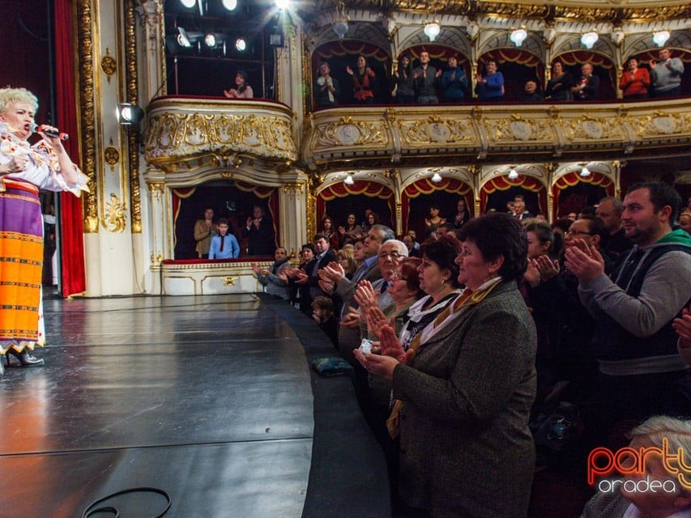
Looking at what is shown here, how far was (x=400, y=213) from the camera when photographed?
11.2 meters

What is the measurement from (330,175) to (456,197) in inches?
133

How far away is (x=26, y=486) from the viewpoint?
1642 millimetres

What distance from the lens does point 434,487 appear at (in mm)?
1398

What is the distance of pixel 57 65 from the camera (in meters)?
8.72

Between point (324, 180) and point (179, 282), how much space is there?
12.3ft

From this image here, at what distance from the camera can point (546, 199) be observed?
38.3 ft

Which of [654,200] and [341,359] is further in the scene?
[341,359]

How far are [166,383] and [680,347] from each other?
8.08 feet

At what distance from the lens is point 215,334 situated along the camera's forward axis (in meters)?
4.48

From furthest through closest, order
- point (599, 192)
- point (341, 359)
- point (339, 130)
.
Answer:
point (599, 192) → point (339, 130) → point (341, 359)

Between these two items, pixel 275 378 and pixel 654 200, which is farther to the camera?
pixel 275 378

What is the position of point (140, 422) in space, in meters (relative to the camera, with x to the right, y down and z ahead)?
(-0.91, 0.72, 2.23)

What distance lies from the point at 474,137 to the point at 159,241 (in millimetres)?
6684

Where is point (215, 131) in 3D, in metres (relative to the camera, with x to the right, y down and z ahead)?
(-2.37, -2.33, 9.21)

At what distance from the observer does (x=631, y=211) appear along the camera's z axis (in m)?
1.95

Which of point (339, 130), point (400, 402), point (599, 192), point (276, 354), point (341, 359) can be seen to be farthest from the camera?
point (599, 192)

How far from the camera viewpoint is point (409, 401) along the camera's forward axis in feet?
4.68

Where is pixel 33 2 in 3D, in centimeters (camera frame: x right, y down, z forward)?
(-599, -494, 962)

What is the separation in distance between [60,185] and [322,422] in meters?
2.70

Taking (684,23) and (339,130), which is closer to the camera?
(339,130)

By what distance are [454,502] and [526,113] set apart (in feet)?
35.9

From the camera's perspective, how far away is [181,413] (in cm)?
234
